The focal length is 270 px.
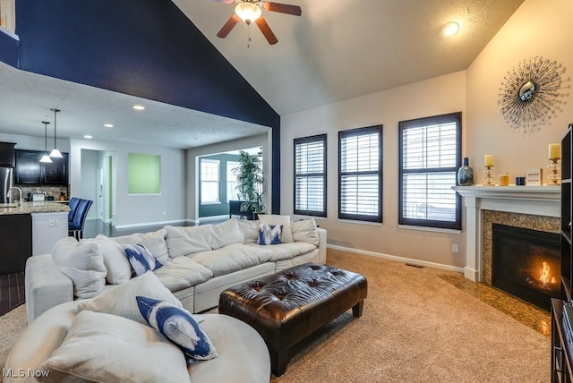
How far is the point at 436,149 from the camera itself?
422 centimetres

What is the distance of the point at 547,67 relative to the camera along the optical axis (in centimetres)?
291

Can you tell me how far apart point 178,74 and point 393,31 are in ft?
10.9

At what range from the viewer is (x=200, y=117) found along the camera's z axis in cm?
505

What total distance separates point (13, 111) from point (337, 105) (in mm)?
5813

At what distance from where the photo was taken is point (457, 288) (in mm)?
3391

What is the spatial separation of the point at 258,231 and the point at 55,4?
3.77m

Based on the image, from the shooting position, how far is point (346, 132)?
5.27 m

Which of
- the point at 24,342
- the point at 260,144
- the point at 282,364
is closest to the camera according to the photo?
the point at 24,342

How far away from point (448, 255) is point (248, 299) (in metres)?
3.43

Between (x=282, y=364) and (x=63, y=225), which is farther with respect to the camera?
(x=63, y=225)

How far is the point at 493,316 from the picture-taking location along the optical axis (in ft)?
8.82

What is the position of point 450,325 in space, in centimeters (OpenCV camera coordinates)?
(153, 125, 252)

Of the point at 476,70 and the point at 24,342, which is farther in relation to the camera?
the point at 476,70

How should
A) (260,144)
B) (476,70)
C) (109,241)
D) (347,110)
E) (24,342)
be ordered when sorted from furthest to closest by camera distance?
(260,144) → (347,110) → (476,70) → (109,241) → (24,342)

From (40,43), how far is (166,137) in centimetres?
396

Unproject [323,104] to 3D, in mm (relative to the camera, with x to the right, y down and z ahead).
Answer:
(765, -1797, 5562)

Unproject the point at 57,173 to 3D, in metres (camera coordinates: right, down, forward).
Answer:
(-6.02, -0.48, 7.11)

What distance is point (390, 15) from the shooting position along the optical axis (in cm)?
356

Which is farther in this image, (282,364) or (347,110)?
(347,110)

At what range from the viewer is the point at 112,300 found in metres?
1.37

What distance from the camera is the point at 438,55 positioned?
12.6 feet

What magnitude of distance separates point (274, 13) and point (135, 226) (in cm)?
699
